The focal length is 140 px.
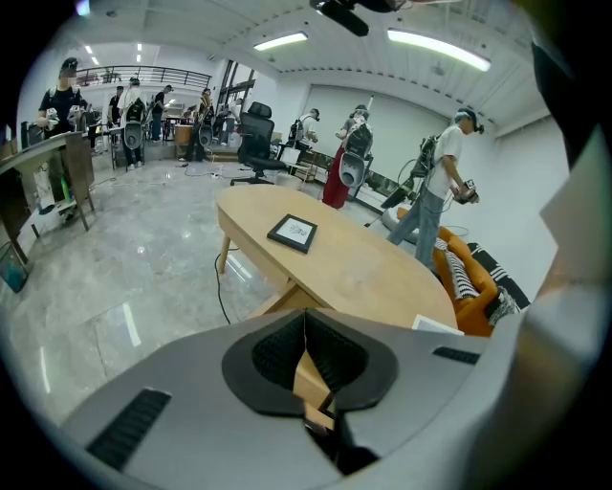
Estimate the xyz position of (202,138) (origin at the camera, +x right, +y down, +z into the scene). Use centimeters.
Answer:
(-193.1, -193.6, 211.5)

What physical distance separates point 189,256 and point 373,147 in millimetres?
3604

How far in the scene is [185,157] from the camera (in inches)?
88.25

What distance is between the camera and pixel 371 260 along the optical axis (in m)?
0.426

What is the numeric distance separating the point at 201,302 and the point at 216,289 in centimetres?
10.1

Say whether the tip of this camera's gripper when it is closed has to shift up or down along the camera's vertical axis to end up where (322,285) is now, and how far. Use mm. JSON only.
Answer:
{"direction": "down", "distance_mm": 46}

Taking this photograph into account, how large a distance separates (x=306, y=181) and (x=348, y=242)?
9.946ft

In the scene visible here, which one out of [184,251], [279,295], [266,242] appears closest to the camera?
[279,295]

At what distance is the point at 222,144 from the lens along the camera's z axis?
349.0cm

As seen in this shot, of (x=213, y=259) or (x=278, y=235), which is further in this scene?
(x=213, y=259)

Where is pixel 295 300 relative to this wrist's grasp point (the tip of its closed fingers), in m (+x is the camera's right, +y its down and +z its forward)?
(-0.027, 0.106, 0.246)

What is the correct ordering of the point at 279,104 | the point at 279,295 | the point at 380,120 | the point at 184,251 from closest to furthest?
the point at 279,295 < the point at 184,251 < the point at 380,120 < the point at 279,104

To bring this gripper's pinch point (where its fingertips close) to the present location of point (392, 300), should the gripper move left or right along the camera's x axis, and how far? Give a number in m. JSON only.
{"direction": "right", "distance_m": 0.215}

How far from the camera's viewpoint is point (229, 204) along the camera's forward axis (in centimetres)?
45.2

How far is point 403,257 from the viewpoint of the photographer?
507mm

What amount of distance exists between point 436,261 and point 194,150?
15.064 feet

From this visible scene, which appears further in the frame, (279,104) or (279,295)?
(279,104)

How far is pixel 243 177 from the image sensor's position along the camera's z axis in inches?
85.05

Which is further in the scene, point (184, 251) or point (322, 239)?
point (184, 251)

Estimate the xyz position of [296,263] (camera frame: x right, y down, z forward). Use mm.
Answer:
(-12, 57, 323)

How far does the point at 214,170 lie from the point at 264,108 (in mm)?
1293

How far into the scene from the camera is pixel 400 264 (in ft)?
1.510

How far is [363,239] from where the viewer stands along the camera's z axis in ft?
1.729

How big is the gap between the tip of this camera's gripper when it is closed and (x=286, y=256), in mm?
229

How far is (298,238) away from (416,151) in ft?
11.330

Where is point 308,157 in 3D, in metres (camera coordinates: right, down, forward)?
(0.152, -2.047, 3.362)

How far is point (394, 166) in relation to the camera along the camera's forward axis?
2.553 meters
